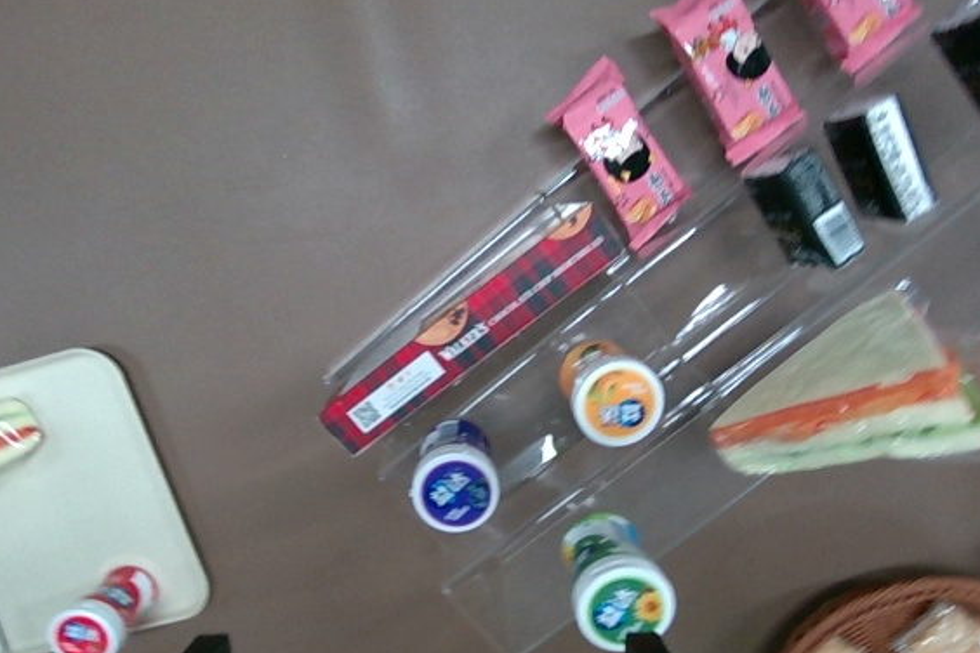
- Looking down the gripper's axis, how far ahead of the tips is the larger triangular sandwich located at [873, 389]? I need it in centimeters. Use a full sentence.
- To be level with the larger triangular sandwich located at [873, 389], the gripper must still advance 20.7 centimeters.
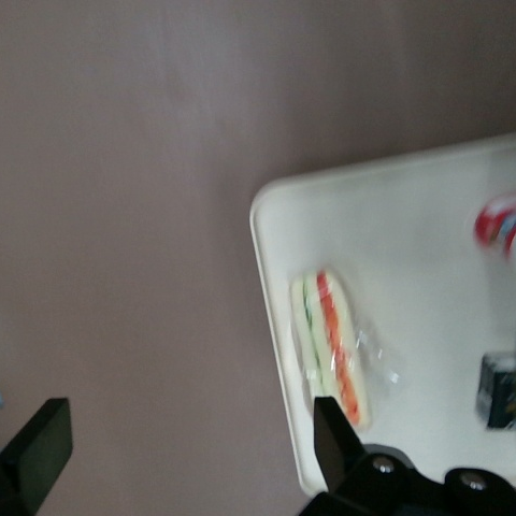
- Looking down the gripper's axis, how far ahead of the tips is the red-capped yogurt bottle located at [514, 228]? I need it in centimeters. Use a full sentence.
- To be level with the red-capped yogurt bottle located at [514, 228], the gripper must still advance 17.6 centimeters.
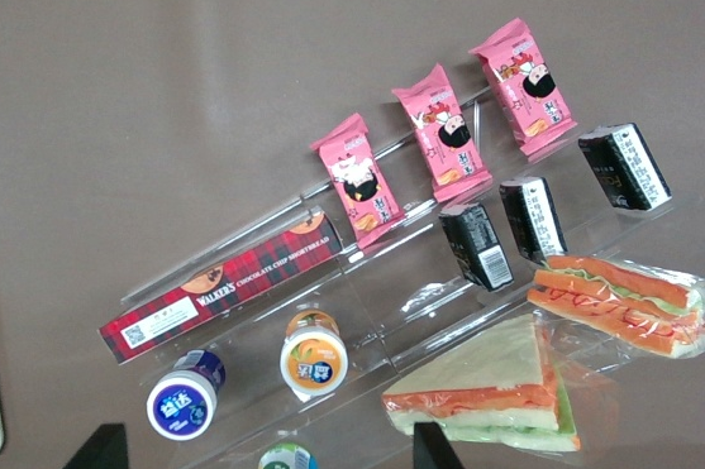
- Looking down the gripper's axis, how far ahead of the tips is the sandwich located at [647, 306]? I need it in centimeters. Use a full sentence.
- To be level with the sandwich located at [647, 306], the gripper must still advance 16.8 centimeters.
